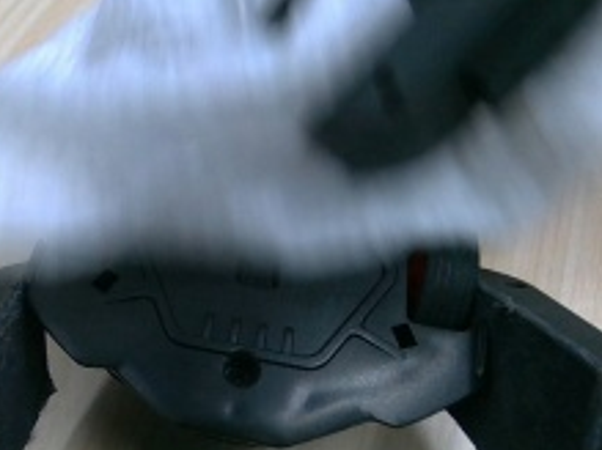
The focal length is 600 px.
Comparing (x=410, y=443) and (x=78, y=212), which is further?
(x=410, y=443)

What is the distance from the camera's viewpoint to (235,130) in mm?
70

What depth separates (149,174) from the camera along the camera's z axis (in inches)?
2.94

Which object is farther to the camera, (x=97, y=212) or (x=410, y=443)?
(x=410, y=443)

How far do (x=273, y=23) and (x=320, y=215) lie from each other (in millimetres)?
24

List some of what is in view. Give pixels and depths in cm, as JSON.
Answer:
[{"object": "white wipe", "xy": [185, 149], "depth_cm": 7.5}]

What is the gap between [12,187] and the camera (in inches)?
2.97

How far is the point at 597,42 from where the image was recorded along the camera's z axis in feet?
0.231

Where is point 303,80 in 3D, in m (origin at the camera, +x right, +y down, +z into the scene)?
(0.000, -0.016, 0.069)

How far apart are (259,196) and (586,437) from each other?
4.4 centimetres

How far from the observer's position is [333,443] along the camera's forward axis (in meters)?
0.111

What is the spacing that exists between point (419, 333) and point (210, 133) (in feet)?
0.129

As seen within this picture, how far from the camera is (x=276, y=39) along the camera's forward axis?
0.070m

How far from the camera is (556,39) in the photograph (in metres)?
0.070

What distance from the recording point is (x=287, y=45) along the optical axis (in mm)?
69

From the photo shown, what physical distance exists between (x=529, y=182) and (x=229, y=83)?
38 mm

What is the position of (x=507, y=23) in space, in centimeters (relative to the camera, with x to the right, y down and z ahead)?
(2.1, -2.1, 6.8)
